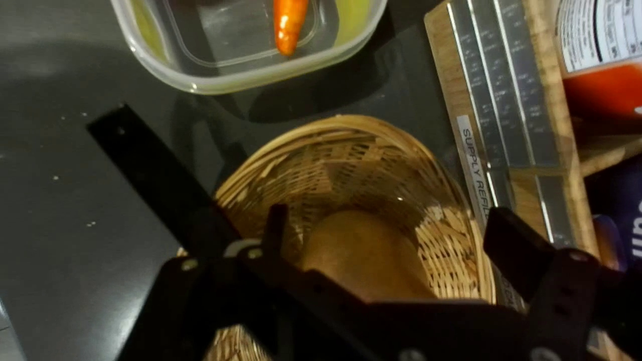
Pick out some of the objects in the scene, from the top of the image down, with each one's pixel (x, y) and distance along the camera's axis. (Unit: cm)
1. orange chili pepper: [289, 15]; 19.2 cm
2. orange labeled container: [599, 43]; 14.3 cm
3. clear plastic container: [202, 46]; 20.7 cm
4. wooden box: [581, 159]; 17.1 cm
5. wicker basket: [318, 169]; 18.2 cm

